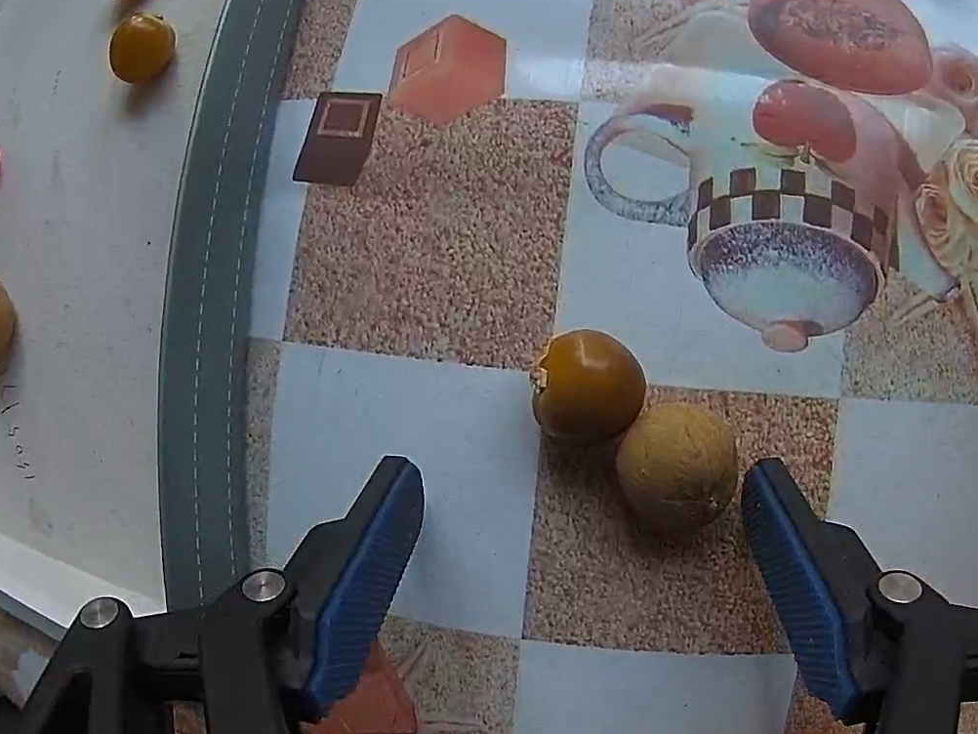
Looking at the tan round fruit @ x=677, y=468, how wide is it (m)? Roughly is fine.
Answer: 0.02 meters.
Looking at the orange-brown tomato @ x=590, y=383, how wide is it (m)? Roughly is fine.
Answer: 0.02 meters.
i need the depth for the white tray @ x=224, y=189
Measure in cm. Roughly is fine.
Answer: 12 centimeters.
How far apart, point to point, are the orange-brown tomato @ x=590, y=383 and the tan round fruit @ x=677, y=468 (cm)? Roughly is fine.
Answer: 2 centimeters.
